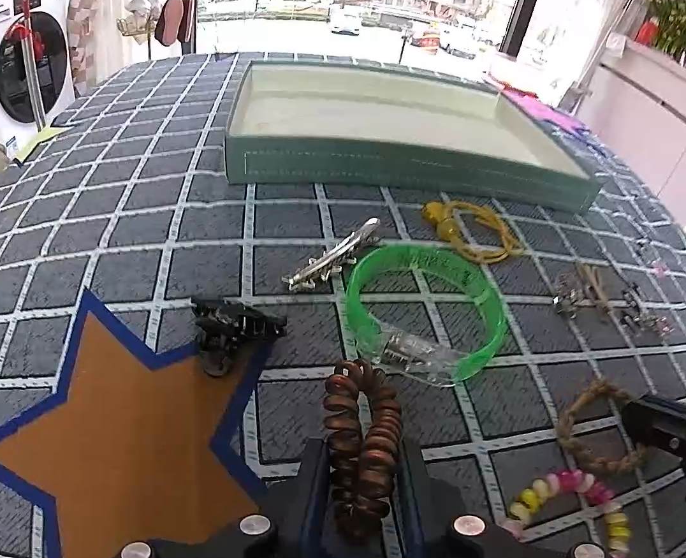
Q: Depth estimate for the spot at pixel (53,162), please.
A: 264 mm.
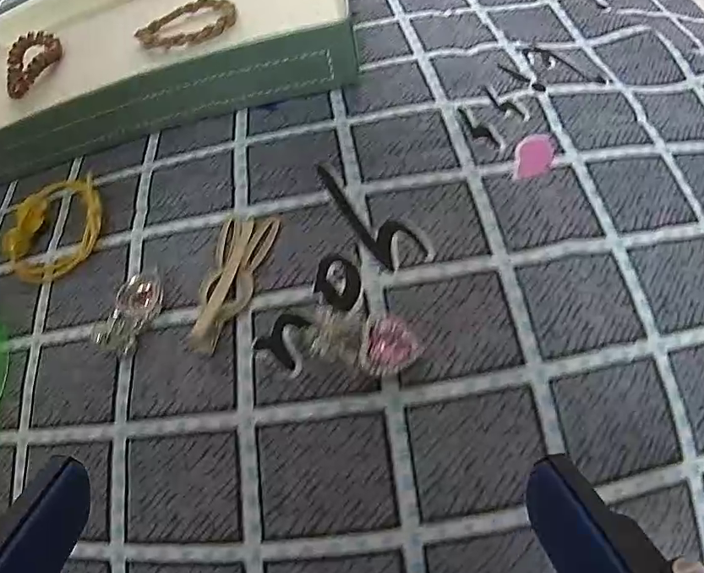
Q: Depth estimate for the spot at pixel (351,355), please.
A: 154 mm.
